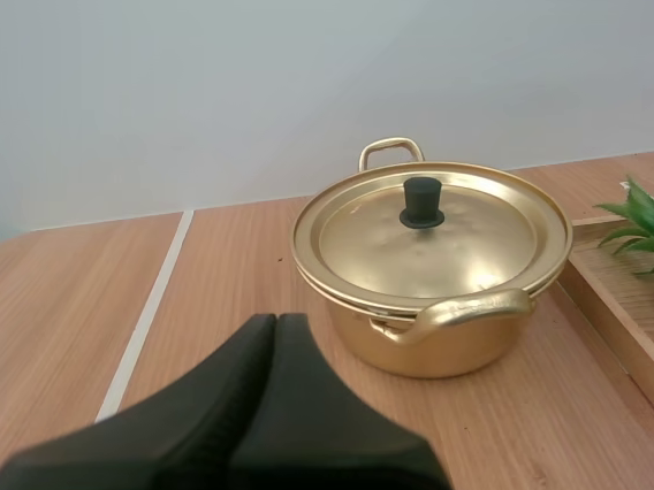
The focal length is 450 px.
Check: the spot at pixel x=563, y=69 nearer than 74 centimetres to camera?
Yes

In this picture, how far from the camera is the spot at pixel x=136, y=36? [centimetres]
Seen from the camera, the spot at pixel x=136, y=36 lies at a depth of 40.1 centimetres.

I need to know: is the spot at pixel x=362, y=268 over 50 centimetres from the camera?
No

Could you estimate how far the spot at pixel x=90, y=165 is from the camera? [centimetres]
The range from the camera to the spot at pixel x=90, y=165 is 46.7 centimetres.

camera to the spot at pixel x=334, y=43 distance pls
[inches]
The spot at pixel x=334, y=43 is at a depth of 16.2 inches.

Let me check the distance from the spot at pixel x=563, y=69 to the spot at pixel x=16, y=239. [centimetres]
The actual distance between the spot at pixel x=563, y=69 and the spot at pixel x=16, y=239 is close to 60.3 centimetres.

